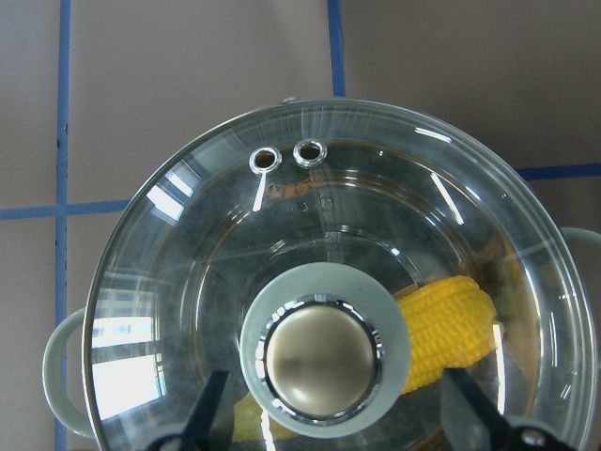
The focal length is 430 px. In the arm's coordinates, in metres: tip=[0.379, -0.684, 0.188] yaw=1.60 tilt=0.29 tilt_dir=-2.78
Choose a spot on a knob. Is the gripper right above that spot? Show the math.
Knob: at (322, 357)
Spot straight below the gripper: (335, 385)
Gap right in the picture ~ -0.004 m
Gap up in the picture ~ 0.012 m
Picture right, in the arm's axes = (cos(yaw), sin(yaw)) = (cos(1.60), sin(1.60)) = (-0.029, 1.000)
Picture up, in the arm's axes = (-sin(yaw), cos(yaw)) = (-1.000, -0.029)
Move = gap right * picture right + gap up * picture up = -0.004 * (-0.029, 1.000) + 0.012 * (-1.000, -0.029) = (-0.012, -0.004) m
New position = tip + move = (0.379, -0.684) + (-0.012, -0.004) = (0.367, -0.688) m
Distance to move = sqrt((-0.012)**2 + (-0.004)**2) = 0.013 m
Lined up (within 0.02 m)? 0.013 < 0.02, so yes
